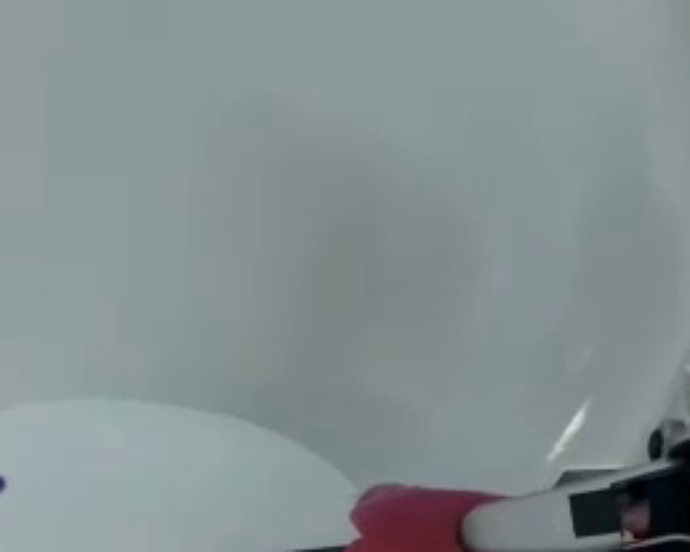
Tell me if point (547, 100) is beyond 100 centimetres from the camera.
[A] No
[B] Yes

[A] No

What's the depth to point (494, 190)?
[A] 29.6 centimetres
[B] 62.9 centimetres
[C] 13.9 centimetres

[B] 62.9 centimetres

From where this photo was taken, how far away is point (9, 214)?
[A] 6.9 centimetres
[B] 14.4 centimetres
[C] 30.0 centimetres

[C] 30.0 centimetres

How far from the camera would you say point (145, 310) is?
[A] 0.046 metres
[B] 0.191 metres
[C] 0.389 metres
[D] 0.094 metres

[C] 0.389 metres

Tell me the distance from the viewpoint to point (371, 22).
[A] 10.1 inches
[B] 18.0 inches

[B] 18.0 inches

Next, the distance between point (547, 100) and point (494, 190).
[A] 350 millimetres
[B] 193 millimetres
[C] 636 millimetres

[B] 193 millimetres

